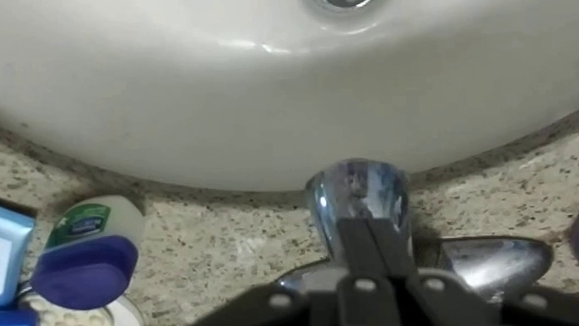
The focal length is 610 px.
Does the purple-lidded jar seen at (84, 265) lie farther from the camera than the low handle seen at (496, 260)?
No
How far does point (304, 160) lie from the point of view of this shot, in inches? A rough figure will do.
Approximately 14 in
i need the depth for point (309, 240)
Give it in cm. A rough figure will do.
Approximately 35 cm
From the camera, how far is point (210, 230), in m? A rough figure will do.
Approximately 0.35 m
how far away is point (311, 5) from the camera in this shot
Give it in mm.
Approximately 370 mm
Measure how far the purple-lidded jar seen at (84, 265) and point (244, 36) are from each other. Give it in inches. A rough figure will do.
Approximately 6 in
